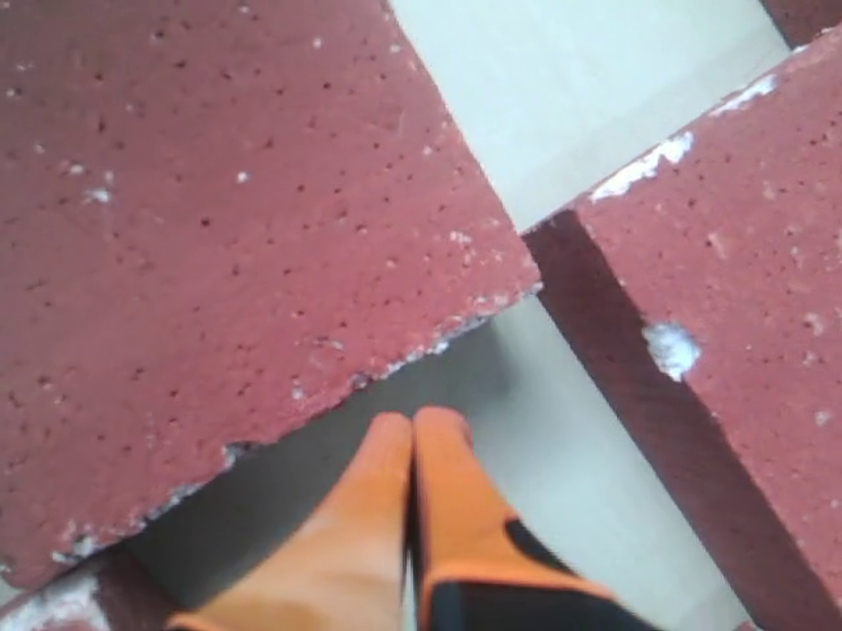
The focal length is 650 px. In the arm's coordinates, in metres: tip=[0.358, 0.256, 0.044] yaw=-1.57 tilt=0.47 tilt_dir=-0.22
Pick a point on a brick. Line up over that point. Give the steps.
Brick: at (253, 217)
Going straight down, the gripper lands at: (406, 447)
Offset right in the image: about -0.033 m
Offset up in the image: about 0.046 m
Image right, in the arm's axes = (cos(yaw), sin(yaw)) = (cos(-1.57), sin(-1.57)) = (0.001, -1.000)
Image up, in the arm's axes = (-sin(yaw), cos(yaw)) = (1.000, 0.001)
Move = offset right * image right + offset up * image up = -0.033 * (0.001, -1.000) + 0.046 * (1.000, 0.001) = (0.046, 0.033) m
Goal = tip + move = (0.358, 0.256) + (0.046, 0.033) = (0.404, 0.289) m
Distance to move = sqrt(0.046^2 + 0.033^2) = 0.057 m
Lined up before moving (within 0.02 m)? 0.057 >= 0.02, so no
